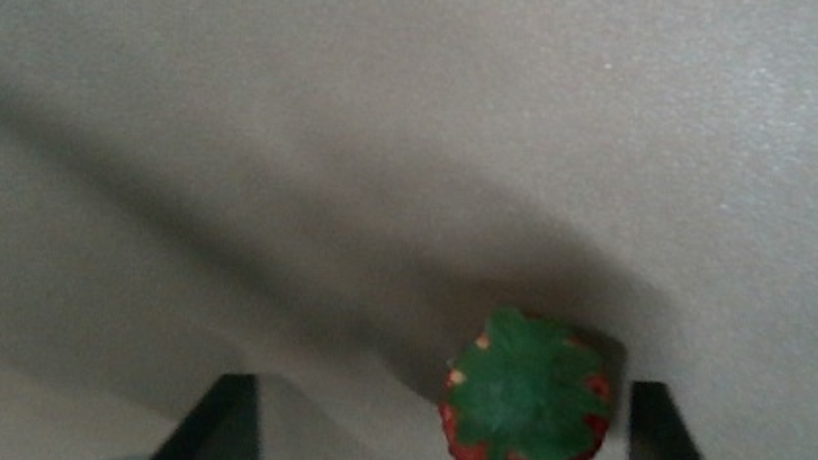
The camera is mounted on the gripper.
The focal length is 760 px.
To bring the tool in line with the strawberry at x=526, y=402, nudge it right.
